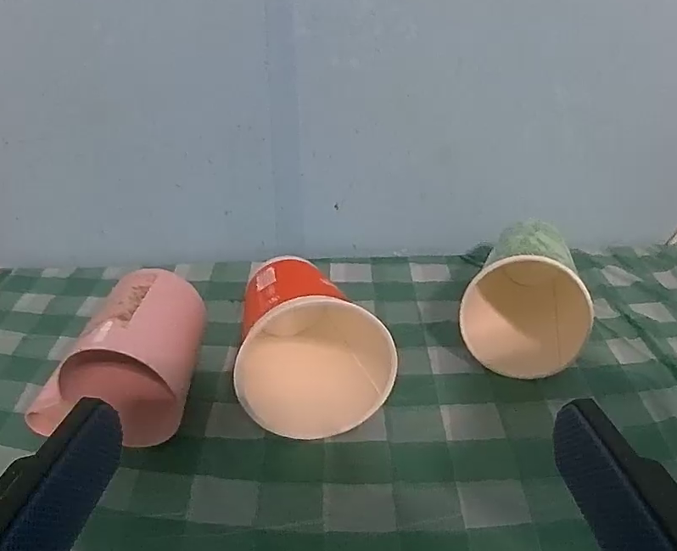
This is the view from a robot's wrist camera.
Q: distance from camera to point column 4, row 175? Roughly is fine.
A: About 42 centimeters
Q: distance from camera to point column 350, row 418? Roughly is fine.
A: About 29 centimeters
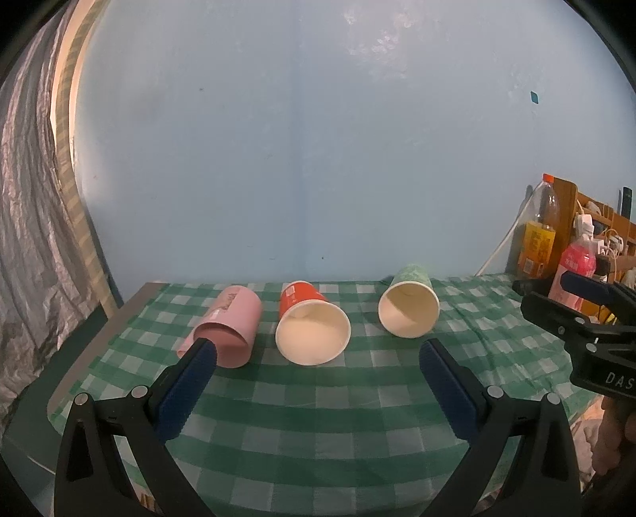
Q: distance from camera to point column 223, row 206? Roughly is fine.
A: About 41 centimeters
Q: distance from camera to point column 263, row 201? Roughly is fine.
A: About 41 centimeters
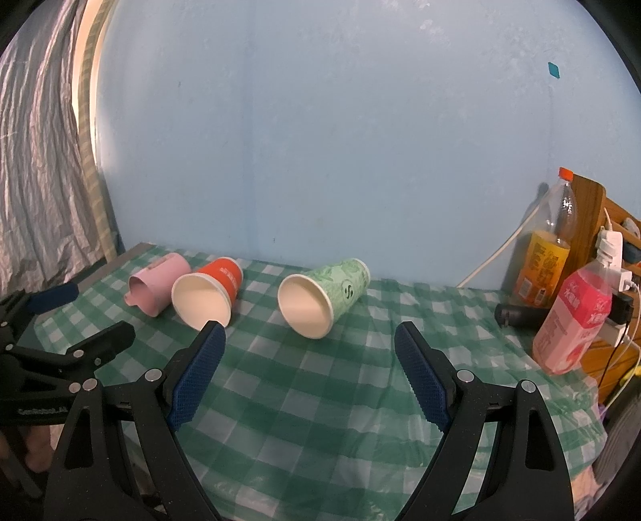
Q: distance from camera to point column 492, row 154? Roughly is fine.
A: About 29 centimeters
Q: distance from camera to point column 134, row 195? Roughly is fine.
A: About 52 centimeters
